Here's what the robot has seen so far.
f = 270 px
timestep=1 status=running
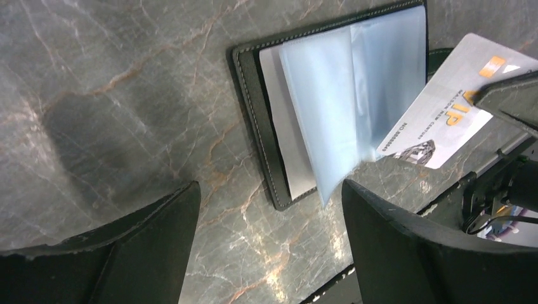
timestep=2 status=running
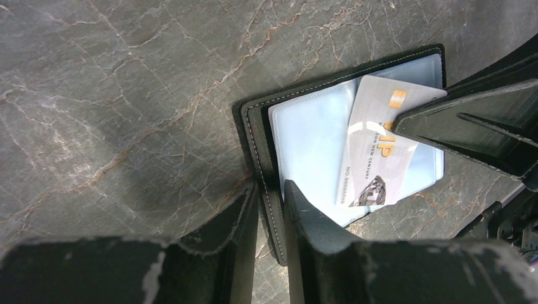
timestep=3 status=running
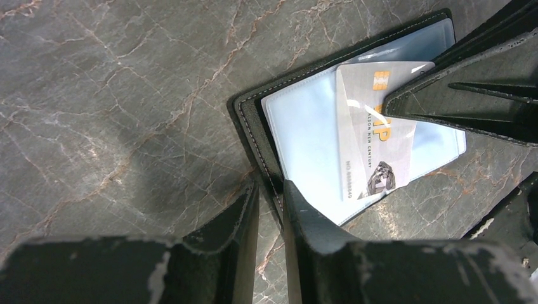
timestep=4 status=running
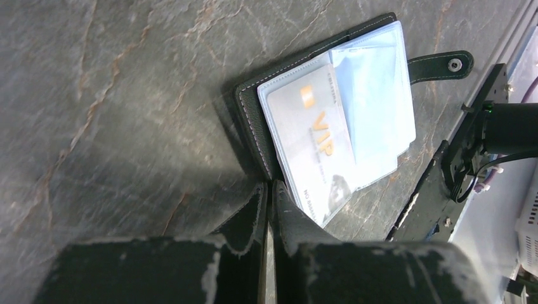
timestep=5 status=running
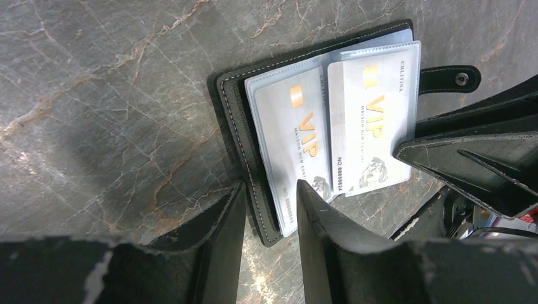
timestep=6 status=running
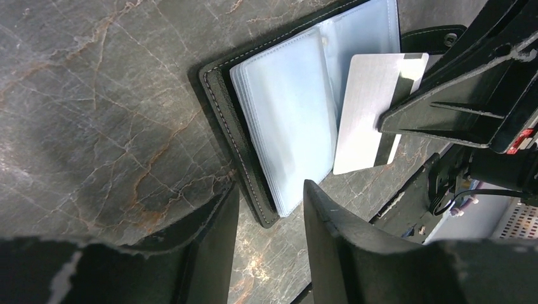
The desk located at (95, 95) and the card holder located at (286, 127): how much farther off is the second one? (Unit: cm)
4.8 centimeters
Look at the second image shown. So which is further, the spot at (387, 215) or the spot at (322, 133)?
the spot at (387, 215)
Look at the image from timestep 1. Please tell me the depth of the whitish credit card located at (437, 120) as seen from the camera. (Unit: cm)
17.2 centimeters
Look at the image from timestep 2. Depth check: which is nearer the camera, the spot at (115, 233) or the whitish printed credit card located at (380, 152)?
the spot at (115, 233)
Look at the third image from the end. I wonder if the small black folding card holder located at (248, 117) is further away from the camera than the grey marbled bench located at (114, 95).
yes
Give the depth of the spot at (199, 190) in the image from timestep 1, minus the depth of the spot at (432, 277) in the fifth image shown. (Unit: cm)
11.4 centimeters
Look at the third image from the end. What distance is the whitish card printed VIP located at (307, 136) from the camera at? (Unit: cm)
15.5 centimeters
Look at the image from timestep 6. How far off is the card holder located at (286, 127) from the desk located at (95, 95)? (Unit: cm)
8.9 centimeters
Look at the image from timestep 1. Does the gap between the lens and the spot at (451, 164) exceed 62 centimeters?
no
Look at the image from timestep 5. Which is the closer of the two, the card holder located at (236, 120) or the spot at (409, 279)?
the spot at (409, 279)
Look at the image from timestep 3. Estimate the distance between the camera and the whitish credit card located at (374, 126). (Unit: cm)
16.9 centimeters
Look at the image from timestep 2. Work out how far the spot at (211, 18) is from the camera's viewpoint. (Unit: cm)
12.3 centimeters
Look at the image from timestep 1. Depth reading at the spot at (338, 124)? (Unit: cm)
17.5 centimeters
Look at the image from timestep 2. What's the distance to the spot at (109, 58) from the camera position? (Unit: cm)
10.9 centimeters
